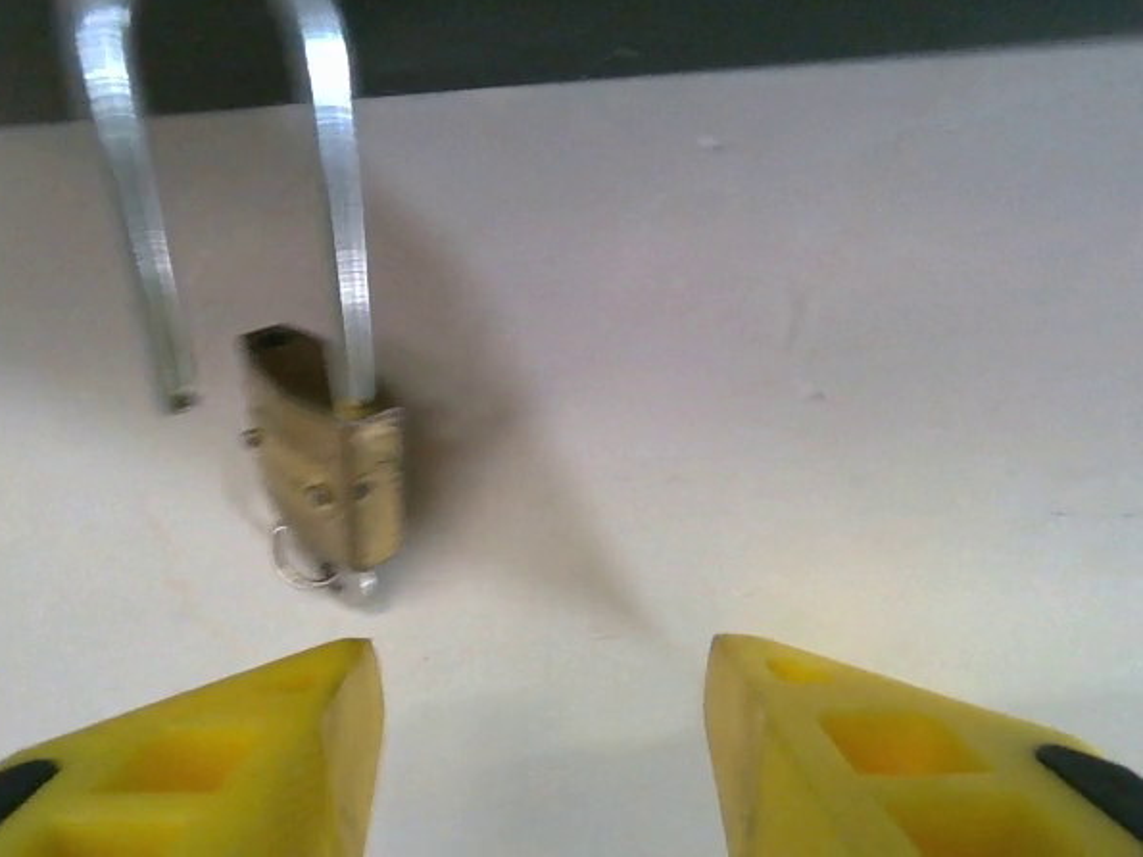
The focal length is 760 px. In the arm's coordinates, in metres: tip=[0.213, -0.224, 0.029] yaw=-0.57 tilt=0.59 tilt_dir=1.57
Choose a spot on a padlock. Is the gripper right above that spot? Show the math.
Padlock: at (321, 475)
Spot straight below the gripper: (582, 638)
Error right in the picture ≈ -0.029 m
Error up in the picture ≈ 0.024 m
Picture right, in the arm's axes = (cos(yaw), sin(yaw)) = (cos(-0.57), sin(-0.57)) = (0.842, -0.540)
Picture up, in the arm's axes = (-sin(yaw), cos(yaw)) = (0.540, 0.842)
Move = error right · picture right + error up · picture up = -0.029 · (0.842, -0.540) + 0.024 · (0.540, 0.842) = (-0.011, 0.036) m
Goal = tip + move = (0.213, -0.224) + (-0.011, 0.036) = (0.202, -0.188) m
Length of the move = √((-0.011)² + 0.036²) = 0.038 m
Lined up (within 0.02 m)? 0.038 ≥ 0.02, so no
